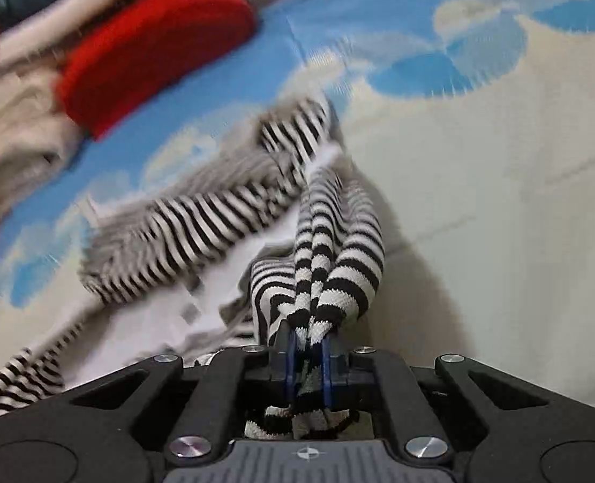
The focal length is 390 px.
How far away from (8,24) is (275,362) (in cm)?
141.7

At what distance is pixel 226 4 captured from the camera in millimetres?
873

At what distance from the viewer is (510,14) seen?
508mm

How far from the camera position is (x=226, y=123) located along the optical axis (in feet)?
2.277

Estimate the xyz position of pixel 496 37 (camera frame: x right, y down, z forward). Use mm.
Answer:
(292, -302, 486)

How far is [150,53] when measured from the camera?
90.2 centimetres

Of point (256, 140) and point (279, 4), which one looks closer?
point (256, 140)

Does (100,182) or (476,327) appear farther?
(100,182)

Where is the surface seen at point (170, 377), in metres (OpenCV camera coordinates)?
(-0.028, 0.030, 0.082)

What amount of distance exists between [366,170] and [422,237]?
0.411ft

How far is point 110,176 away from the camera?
0.829 metres

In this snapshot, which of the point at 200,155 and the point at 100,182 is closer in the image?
the point at 200,155

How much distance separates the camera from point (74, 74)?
88.6 cm

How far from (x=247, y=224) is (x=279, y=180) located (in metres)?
0.065

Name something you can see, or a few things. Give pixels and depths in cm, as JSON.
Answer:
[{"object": "red garment", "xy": [158, 44], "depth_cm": 88.6}, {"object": "mat", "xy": [554, 198], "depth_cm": 30.5}]

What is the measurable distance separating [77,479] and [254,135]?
0.524m

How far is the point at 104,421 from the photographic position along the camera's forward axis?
0.061m

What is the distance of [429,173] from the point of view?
0.397 metres
